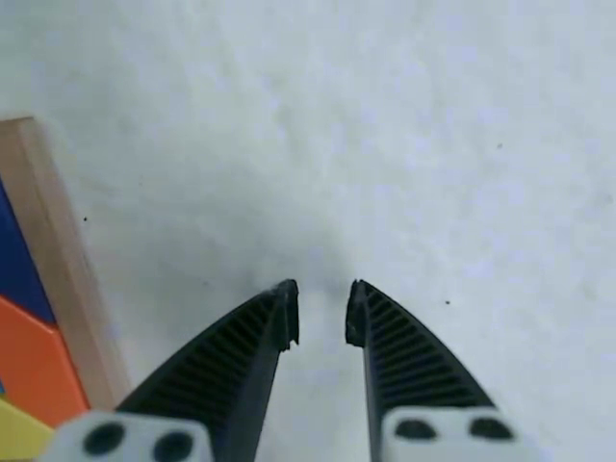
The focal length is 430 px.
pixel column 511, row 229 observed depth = 12.3 cm
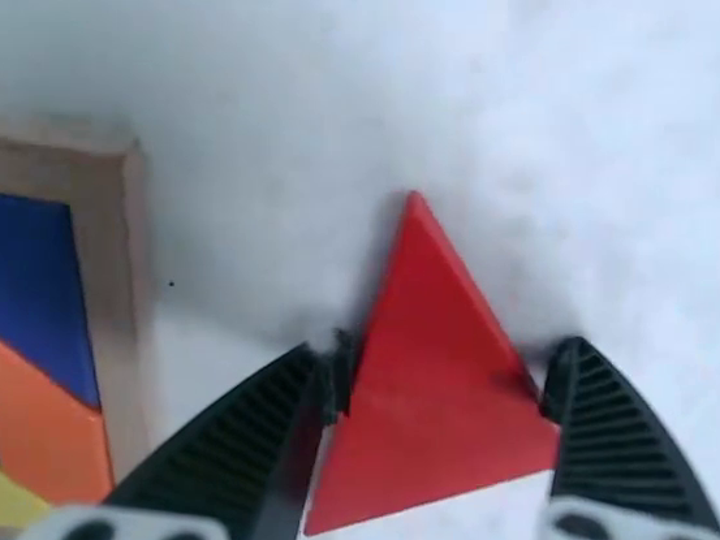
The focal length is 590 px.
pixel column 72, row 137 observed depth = 9.0 cm
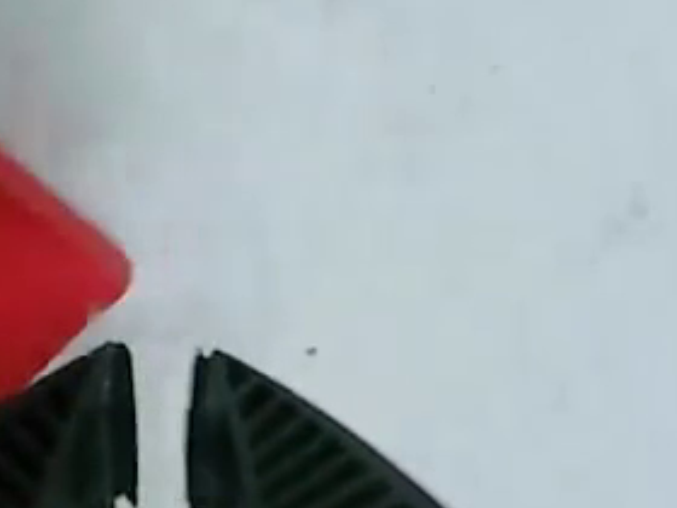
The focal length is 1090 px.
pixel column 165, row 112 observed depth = 14.8 cm
